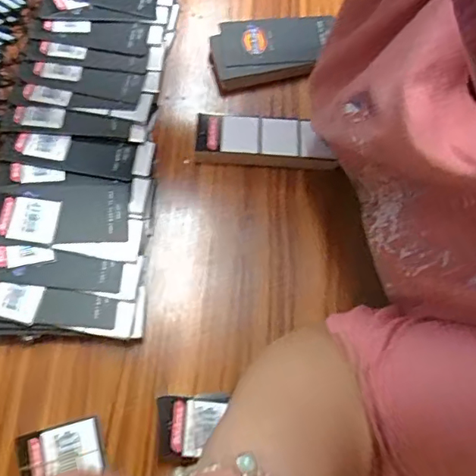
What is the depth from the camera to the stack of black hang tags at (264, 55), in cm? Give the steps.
Edge pixels: (210, 43), (329, 34)
Real size parallel to the image plane ≈ 11.2 cm
Size in pixels = sqrt((329 - 210)^2 + (43 - 34)^2) = 119 px
Focal length ≈ 510 px
Distance = focal length * real size / size in pixels = 510 * 11.2 / 119 = 48.0 cm
